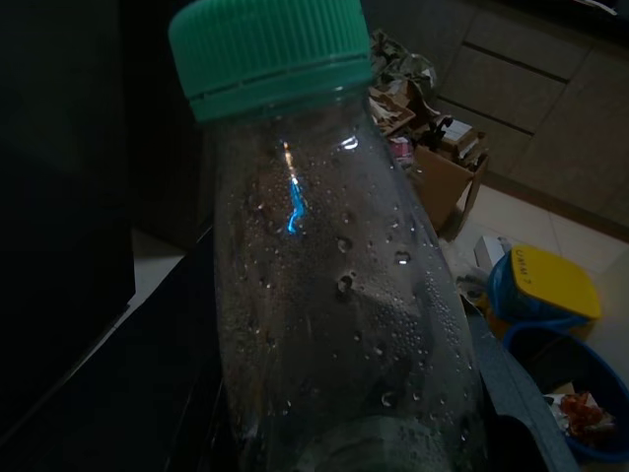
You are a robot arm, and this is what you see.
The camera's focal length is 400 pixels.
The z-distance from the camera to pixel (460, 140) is 135.0 cm.
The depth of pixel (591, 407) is 81.7 cm.
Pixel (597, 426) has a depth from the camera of 80.1 cm.
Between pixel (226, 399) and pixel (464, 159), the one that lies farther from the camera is pixel (464, 159).
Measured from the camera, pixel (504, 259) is 116.2 cm away.
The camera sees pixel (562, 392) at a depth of 86.9 cm.
